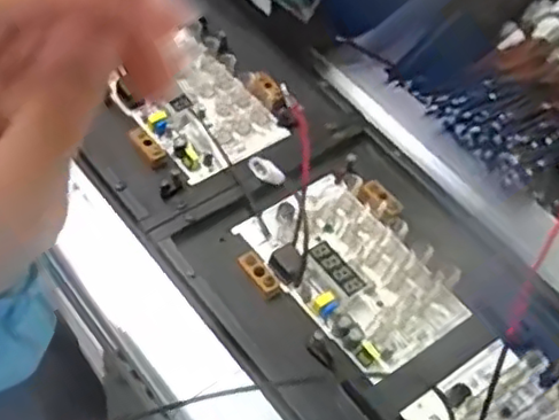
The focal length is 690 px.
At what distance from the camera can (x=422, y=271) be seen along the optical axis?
18.29 inches

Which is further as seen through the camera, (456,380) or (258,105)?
(258,105)

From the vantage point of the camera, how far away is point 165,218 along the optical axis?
456mm

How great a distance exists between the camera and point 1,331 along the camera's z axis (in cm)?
24.1

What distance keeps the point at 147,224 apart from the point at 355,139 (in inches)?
6.80

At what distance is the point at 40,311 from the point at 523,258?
34.6cm

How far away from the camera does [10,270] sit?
0.224 m

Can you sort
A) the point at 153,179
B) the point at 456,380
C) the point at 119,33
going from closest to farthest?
1. the point at 119,33
2. the point at 456,380
3. the point at 153,179

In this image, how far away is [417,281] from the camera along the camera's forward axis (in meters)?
0.463

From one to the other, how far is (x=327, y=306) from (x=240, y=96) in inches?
7.28

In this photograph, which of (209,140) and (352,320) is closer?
(352,320)

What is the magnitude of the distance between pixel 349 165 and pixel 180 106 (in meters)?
0.129

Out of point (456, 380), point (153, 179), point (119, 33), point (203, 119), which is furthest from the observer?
point (203, 119)

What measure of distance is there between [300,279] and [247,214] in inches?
2.48

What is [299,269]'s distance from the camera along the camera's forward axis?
444 mm

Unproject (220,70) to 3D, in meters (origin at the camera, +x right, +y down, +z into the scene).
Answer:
(-0.046, -0.106, 0.543)

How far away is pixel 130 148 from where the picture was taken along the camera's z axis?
48.0 centimetres

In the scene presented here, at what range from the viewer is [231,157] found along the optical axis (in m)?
0.512

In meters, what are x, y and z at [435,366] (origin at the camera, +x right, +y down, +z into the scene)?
(0.095, 0.096, 0.433)

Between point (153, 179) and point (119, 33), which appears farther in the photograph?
point (153, 179)

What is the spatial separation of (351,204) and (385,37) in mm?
213

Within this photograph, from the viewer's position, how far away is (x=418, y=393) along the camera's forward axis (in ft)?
1.377

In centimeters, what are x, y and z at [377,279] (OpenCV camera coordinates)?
(6.3, 4.6, 46.3)
